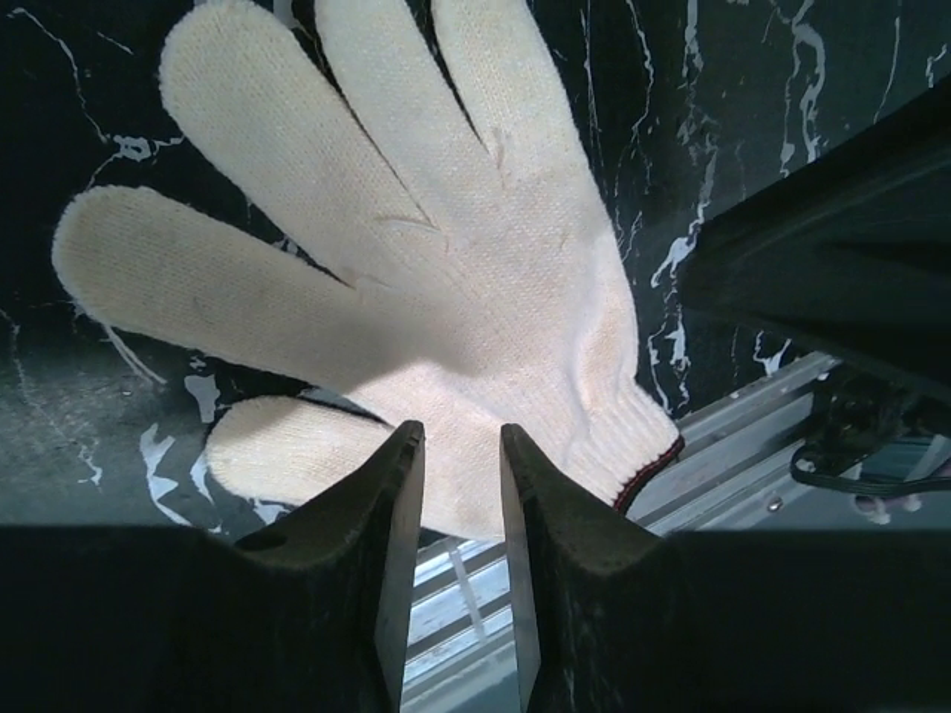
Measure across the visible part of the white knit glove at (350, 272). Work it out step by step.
Actual span ≈ 12.4 cm
Opposite edges: (151, 335), (598, 194)
Apparent span = √((598 - 151)² + (335 - 194)²) = 469 px
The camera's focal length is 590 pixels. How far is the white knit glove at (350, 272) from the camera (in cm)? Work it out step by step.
Depth = focal length · actual span / apparent span = 590 · 12.4 / 469 = 15.6 cm
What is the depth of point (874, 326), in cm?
13.5
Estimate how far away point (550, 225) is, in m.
0.17
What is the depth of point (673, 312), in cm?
21.9
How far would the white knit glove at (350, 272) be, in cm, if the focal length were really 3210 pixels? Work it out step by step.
Depth = focal length · actual span / apparent span = 3210 · 12.4 / 469 = 84.9 cm
